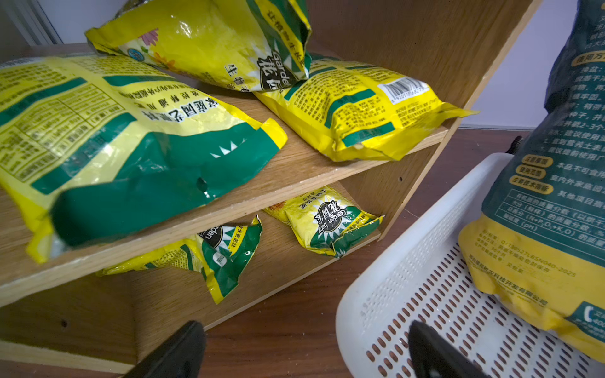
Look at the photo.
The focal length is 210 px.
Input: Along the approach direction, how far must the gripper still advance to reach the white basket at (377,261)? Tell me briefly.
Output: Estimated 7.4 cm.
Input: Is the white basket at (377,261) located on the left relative to the gripper in this image? Reply YES or NO.
Output: NO
